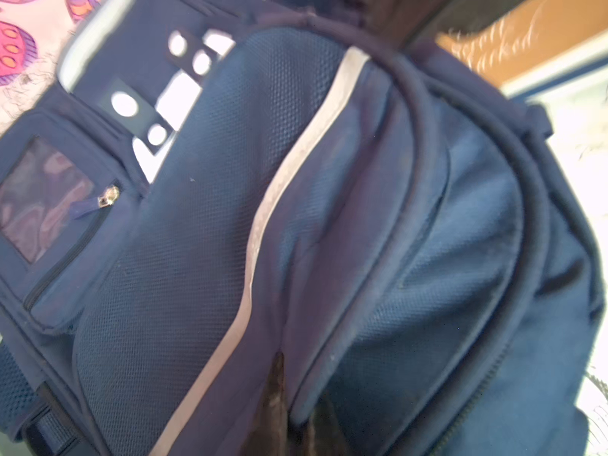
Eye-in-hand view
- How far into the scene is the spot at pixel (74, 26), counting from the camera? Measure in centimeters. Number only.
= 36.2
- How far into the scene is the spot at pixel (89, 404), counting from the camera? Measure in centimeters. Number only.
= 14.9
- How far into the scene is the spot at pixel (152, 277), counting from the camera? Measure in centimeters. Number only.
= 14.4
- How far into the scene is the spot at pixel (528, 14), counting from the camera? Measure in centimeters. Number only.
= 19.0
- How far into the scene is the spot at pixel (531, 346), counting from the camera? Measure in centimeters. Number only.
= 7.9
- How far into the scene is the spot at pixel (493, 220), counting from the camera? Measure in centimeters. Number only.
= 7.3
